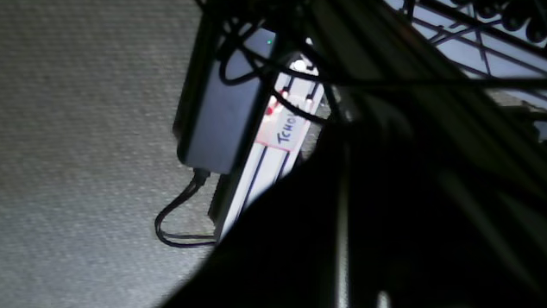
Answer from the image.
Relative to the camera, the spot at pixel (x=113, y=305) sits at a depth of 800 mm.
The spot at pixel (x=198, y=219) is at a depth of 738 mm.
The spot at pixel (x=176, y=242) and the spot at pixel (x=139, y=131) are 180 mm apart.
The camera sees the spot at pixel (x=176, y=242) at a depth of 740 mm.
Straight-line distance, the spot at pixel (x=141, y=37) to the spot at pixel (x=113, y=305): 442 mm.
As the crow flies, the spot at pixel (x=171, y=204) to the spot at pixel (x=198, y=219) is 54 mm.
